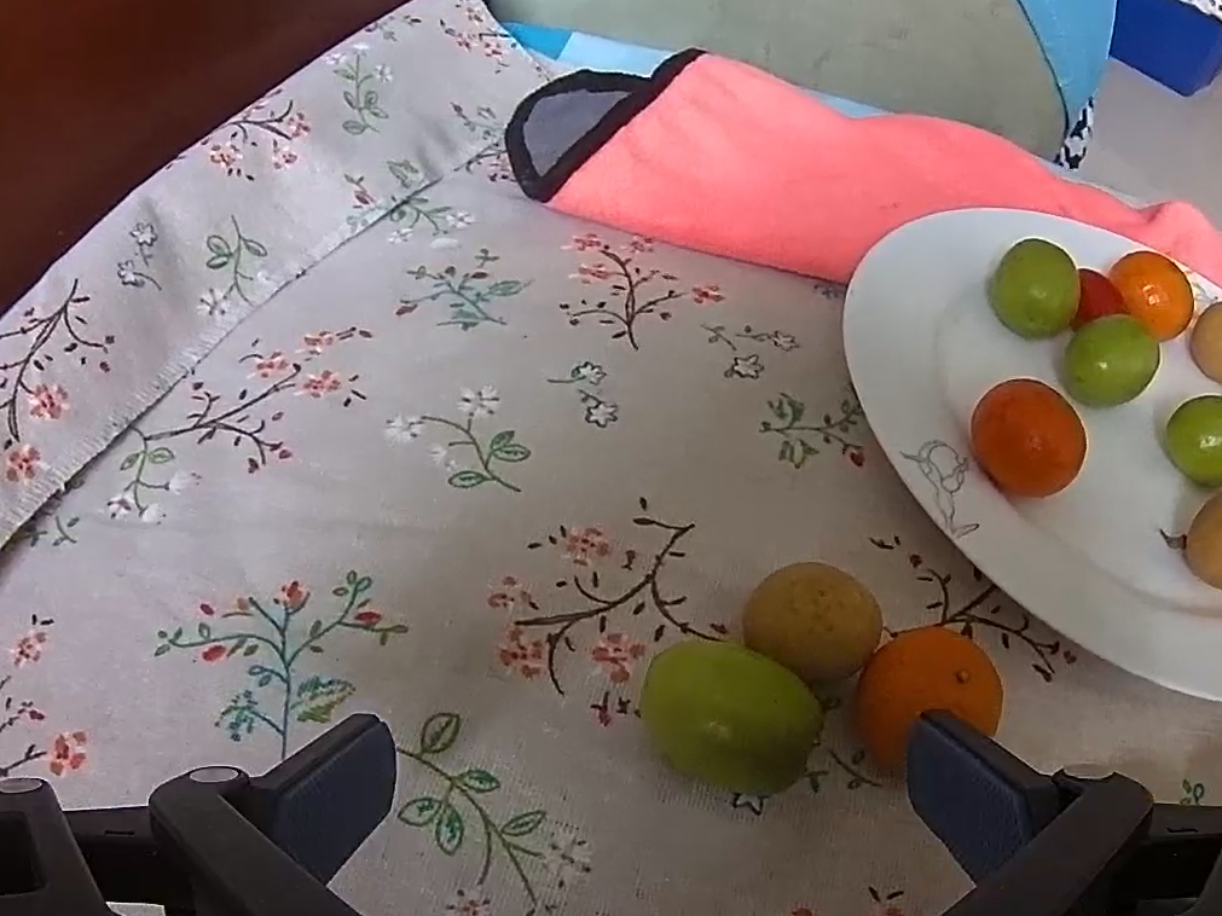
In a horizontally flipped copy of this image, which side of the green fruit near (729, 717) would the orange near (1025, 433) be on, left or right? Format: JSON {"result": "left"}
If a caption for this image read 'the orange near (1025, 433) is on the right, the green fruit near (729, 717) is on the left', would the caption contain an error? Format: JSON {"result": "no"}
